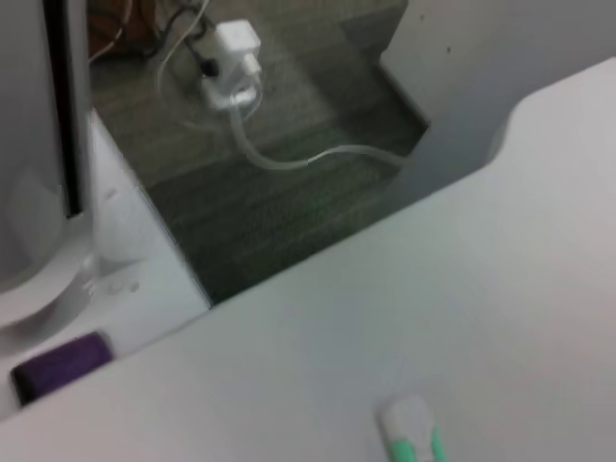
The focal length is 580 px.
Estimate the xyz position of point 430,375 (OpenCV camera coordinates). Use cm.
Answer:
(4.3, 5.3, 21.8)

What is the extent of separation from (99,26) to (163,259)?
58.0 centimetres

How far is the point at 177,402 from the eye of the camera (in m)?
0.189

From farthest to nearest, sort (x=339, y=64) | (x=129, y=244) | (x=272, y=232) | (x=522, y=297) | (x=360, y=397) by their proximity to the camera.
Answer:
1. (x=339, y=64)
2. (x=272, y=232)
3. (x=129, y=244)
4. (x=522, y=297)
5. (x=360, y=397)

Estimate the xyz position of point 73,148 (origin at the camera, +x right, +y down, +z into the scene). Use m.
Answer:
(-0.205, -0.071, 0.501)

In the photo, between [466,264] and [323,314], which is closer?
[323,314]

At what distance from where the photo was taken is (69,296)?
667 mm

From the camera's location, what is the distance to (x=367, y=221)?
1205mm

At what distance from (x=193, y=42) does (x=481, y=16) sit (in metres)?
0.607

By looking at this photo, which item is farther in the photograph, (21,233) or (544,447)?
(21,233)

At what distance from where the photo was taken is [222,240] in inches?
42.98

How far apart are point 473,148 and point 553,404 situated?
0.695 metres

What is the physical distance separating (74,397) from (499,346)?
0.156 m

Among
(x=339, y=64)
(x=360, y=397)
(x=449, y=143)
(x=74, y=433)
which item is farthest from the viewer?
(x=339, y=64)

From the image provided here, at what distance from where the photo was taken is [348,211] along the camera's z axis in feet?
3.946

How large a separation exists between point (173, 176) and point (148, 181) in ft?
0.157

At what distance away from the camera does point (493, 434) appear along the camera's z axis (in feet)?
0.698

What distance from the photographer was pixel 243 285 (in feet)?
3.470

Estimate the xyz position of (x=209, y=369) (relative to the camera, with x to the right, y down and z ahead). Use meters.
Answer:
(-0.036, 0.046, 0.197)

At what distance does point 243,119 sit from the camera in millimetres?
1242

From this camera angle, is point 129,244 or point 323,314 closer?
point 323,314

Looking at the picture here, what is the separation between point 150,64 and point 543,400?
3.893 ft

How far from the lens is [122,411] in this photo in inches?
7.23
